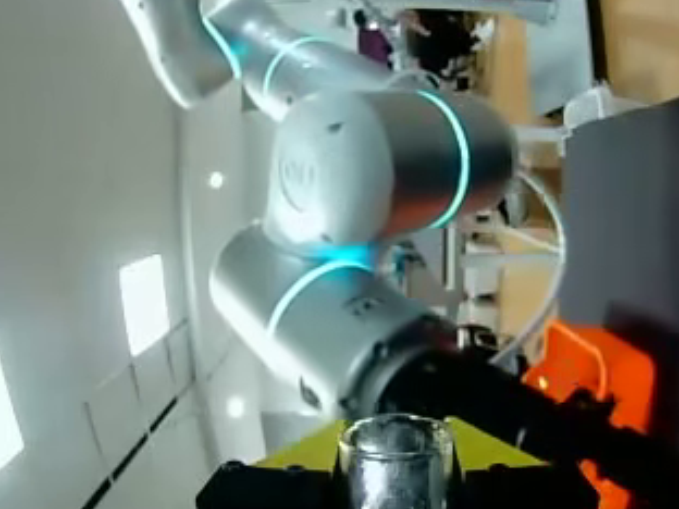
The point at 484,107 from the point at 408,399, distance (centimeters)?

20.6 cm

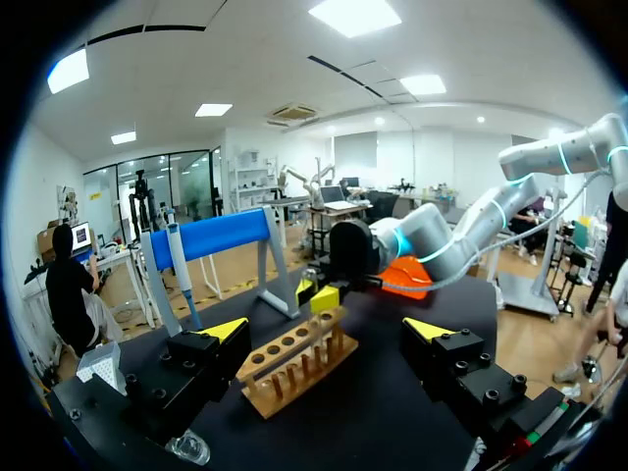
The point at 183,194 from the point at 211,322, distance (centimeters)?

565.5 cm

